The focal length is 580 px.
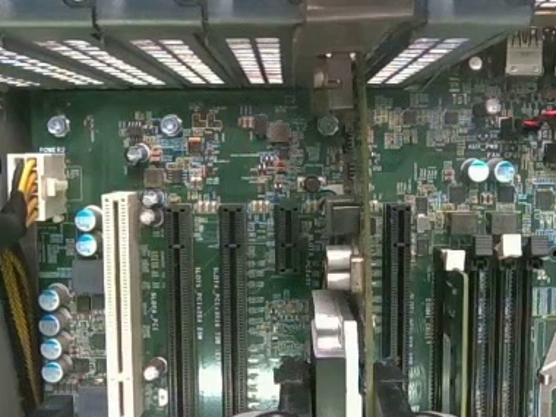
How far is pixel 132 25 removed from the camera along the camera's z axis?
0.110 m

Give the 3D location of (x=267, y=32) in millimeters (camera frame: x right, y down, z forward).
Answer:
(-2, -36, 117)

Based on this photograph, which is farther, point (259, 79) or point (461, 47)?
point (259, 79)

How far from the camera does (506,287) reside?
0.217 metres

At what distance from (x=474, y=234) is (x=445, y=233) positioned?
18 mm

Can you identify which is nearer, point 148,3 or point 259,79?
point 148,3

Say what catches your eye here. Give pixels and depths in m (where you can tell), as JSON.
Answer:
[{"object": "gpu", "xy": [337, 328]}, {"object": "green motherboard", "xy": [267, 142], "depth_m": 0.217}]

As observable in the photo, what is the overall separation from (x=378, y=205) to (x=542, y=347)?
0.086 m

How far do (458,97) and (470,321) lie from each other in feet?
0.281

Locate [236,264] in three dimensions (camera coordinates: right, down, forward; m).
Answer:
(-0.015, 0.021, 0.221)

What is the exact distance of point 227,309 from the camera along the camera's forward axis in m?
0.223

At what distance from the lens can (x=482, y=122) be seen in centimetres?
21.4

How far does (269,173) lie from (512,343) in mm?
114

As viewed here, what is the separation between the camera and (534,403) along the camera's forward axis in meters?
0.222

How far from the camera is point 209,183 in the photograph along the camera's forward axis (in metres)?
0.219

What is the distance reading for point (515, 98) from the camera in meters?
0.212

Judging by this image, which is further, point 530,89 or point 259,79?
point 530,89

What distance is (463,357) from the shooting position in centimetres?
21.3
